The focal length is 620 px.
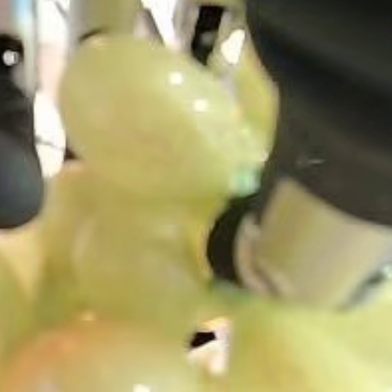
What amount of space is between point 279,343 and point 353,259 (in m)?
0.024

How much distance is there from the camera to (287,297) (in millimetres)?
103

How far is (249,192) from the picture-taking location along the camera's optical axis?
11.0 centimetres

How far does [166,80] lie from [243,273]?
1.36 inches

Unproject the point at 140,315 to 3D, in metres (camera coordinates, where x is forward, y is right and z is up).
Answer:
(0.108, -0.010, -0.021)

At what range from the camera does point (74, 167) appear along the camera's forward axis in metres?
0.116

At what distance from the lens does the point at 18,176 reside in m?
0.097

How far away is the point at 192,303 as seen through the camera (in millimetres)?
109

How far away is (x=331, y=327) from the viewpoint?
0.109 metres

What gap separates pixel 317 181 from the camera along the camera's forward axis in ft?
0.270

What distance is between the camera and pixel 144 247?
110 millimetres

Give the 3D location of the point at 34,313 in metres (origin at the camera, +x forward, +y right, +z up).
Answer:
(0.112, -0.030, -0.022)

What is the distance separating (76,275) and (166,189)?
2.3 centimetres

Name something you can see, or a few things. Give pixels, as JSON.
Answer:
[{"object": "grapes", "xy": [10, 381]}]
